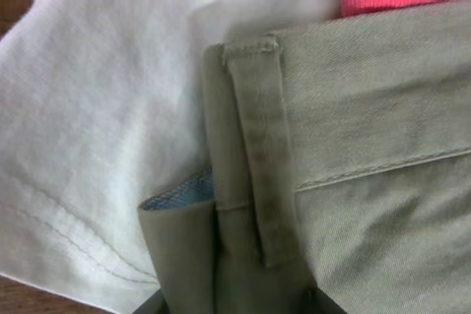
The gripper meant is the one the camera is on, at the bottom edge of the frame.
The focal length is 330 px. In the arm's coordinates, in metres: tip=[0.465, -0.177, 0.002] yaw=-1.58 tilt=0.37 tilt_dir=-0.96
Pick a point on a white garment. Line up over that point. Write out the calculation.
White garment: pixel (70, 152)
Spot straight below the gripper: (237, 302)
Offset right in the image ≈ -0.040 m
Offset up in the image ≈ 0.045 m
Image right, in the arm's axes = (cos(yaw), sin(yaw)) = (cos(-1.58), sin(-1.58)) = (-0.009, -1.000)
Image up, in the arm's axes = (-sin(yaw), cos(yaw)) = (1.000, -0.009)
Move = offset right · image right + offset up · image up = -0.040 · (-0.009, -1.000) + 0.045 · (1.000, -0.009) = (0.045, 0.040) m
New position = tip + move = (0.465, -0.177) + (0.045, 0.040) = (0.510, -0.137) m
Distance to move = √(0.045² + 0.040²) = 0.060 m
Lined up before moving (within 0.02 m)? 0.060 ≥ 0.02, so no
